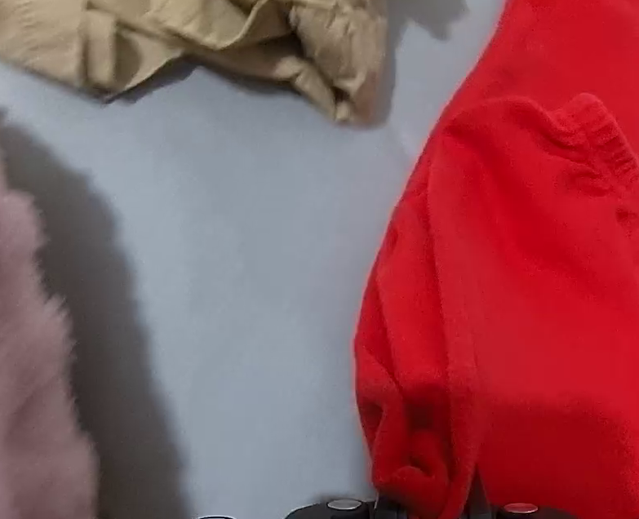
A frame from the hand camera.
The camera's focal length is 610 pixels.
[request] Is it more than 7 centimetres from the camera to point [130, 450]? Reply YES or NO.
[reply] YES
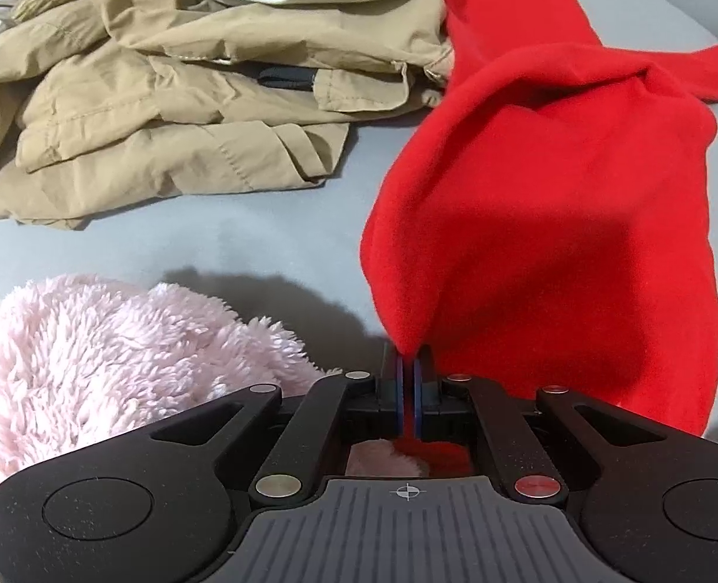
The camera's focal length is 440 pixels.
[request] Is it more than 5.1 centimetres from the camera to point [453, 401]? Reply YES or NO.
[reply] YES
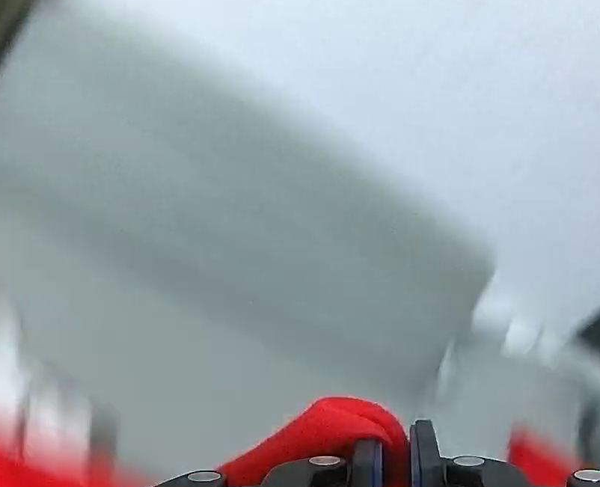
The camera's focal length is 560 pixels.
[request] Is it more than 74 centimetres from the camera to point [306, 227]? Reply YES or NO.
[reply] YES
